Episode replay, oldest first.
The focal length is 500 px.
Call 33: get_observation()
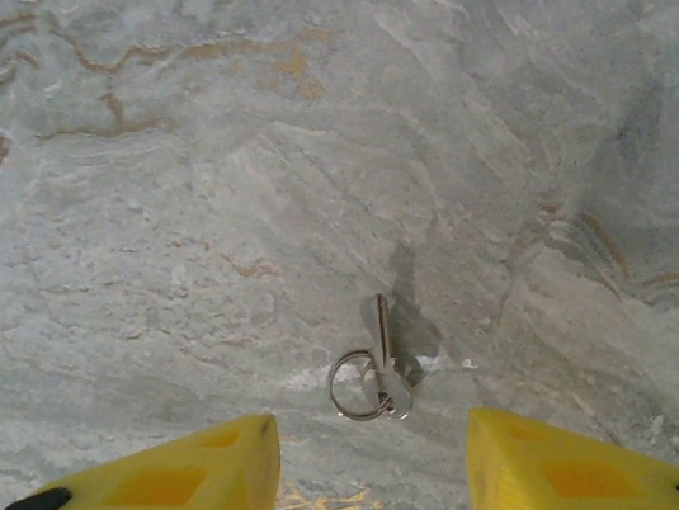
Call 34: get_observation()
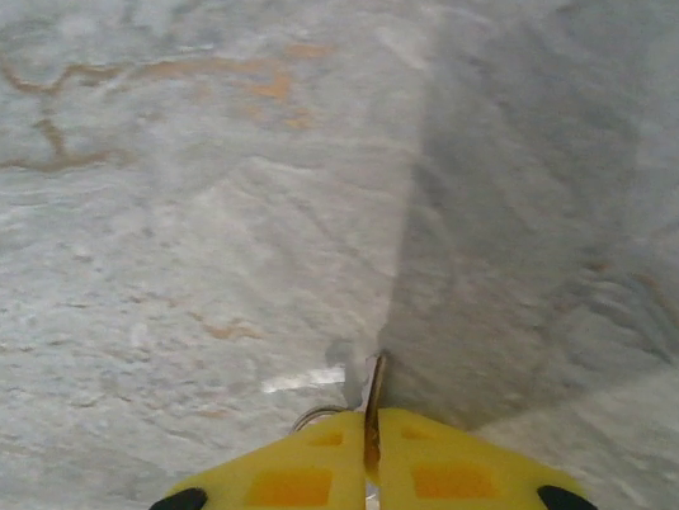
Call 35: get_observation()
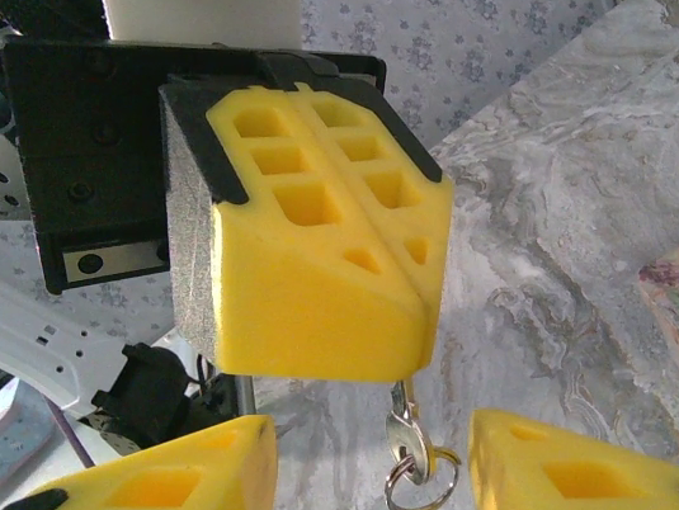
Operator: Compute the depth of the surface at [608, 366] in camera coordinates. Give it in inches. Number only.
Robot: 13.3
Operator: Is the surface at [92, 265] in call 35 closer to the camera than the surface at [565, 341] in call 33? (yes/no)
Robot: No
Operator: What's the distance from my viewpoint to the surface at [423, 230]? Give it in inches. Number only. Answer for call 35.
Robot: 3.5
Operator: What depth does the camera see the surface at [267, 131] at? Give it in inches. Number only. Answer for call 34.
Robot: 3.4
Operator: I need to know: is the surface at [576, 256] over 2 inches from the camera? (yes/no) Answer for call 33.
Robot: Yes
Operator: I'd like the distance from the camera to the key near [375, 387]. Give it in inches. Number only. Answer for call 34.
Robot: 3.6
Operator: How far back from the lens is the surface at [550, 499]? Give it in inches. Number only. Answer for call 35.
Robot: 2.4
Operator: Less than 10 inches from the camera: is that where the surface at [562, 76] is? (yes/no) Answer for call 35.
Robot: No
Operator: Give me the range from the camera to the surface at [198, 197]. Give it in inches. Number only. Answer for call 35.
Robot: 3.3
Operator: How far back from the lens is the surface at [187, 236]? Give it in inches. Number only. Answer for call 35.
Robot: 3.7
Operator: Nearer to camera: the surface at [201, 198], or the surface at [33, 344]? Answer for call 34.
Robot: surface at [201, 198]
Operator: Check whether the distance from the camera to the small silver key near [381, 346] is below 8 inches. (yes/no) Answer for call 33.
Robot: Yes
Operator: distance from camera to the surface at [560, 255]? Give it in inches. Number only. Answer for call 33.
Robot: 3.6
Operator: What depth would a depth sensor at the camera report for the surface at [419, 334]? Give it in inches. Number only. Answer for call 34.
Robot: 3.5
